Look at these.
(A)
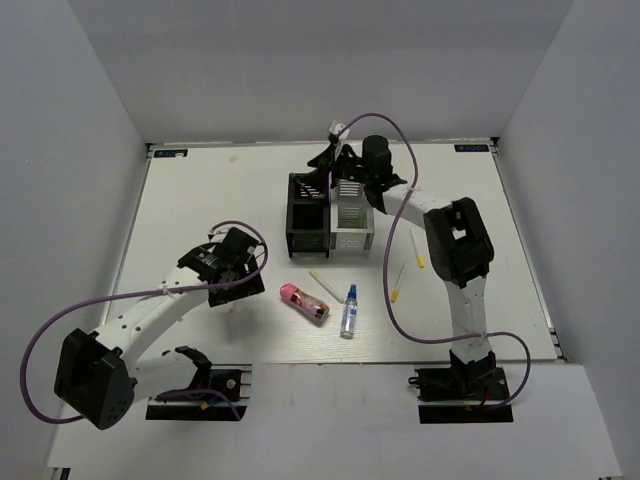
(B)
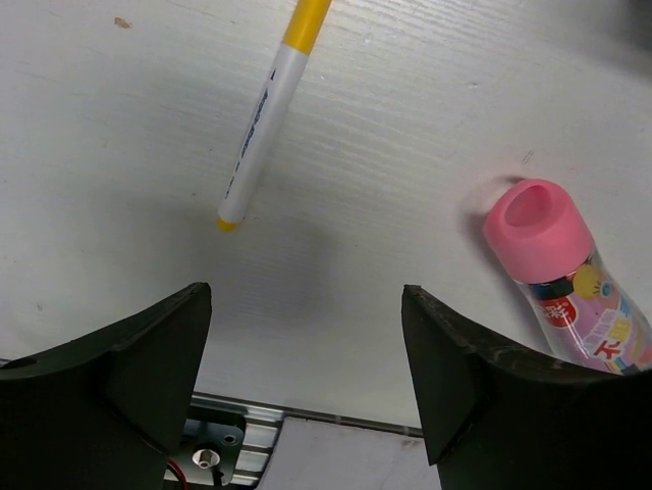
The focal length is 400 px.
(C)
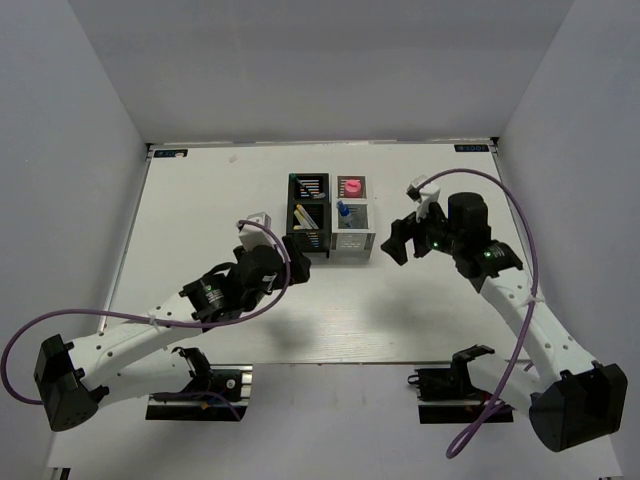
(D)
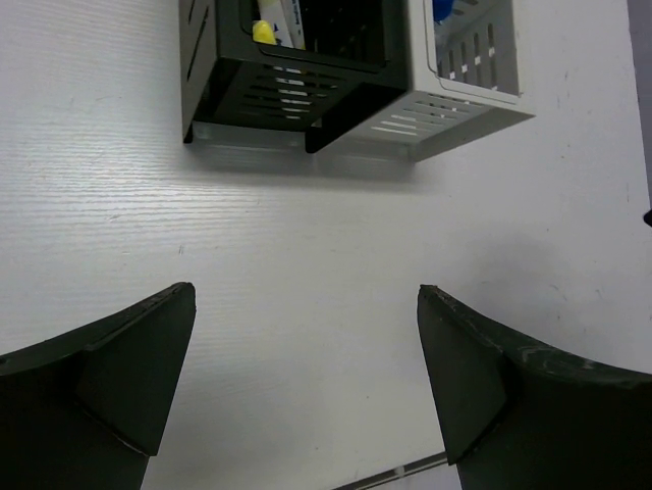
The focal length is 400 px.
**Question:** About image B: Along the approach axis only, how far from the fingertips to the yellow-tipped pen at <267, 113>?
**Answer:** 8.6 cm

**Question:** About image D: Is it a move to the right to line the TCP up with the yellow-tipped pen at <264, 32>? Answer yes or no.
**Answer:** no

